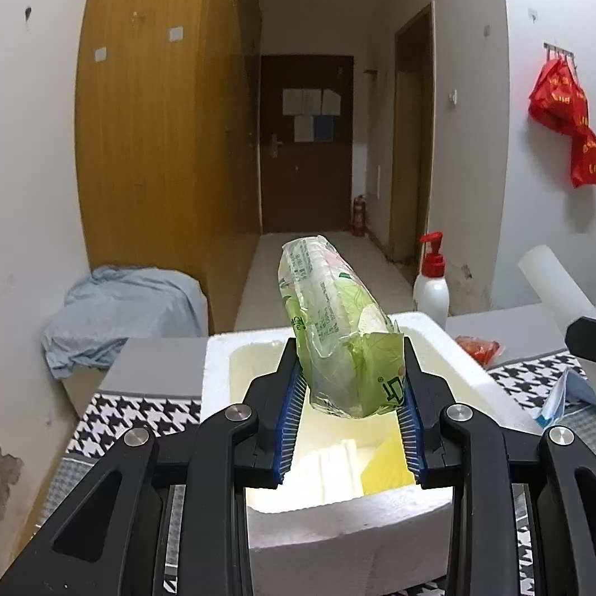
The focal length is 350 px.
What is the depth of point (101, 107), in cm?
106.6
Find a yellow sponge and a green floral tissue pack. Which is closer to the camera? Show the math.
Yellow sponge: pixel (386, 465), depth: about 24.1 cm
Green floral tissue pack: pixel (336, 325), depth: about 10.5 cm
Compare the depths: 10.5 < 24.1
Closer: green floral tissue pack
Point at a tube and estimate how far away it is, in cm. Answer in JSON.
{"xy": [568, 317], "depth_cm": 14.2}
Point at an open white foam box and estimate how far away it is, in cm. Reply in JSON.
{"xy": [345, 512], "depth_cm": 11.6}
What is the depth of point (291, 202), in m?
3.875
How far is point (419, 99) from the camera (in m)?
2.586
